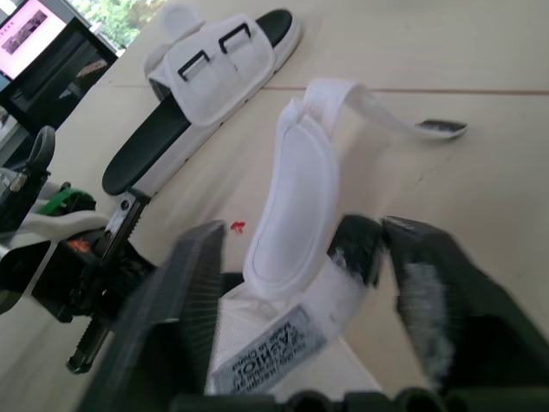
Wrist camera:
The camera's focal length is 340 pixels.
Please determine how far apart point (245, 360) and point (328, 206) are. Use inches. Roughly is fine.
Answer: 2 inches
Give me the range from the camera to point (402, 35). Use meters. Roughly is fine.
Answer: 0.27 meters
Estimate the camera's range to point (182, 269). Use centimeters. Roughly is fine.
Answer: 7 centimeters
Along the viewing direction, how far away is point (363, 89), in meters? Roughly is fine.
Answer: 0.15 meters
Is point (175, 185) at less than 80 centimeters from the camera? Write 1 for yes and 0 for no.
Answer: 1
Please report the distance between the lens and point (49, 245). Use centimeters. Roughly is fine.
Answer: 19 centimeters
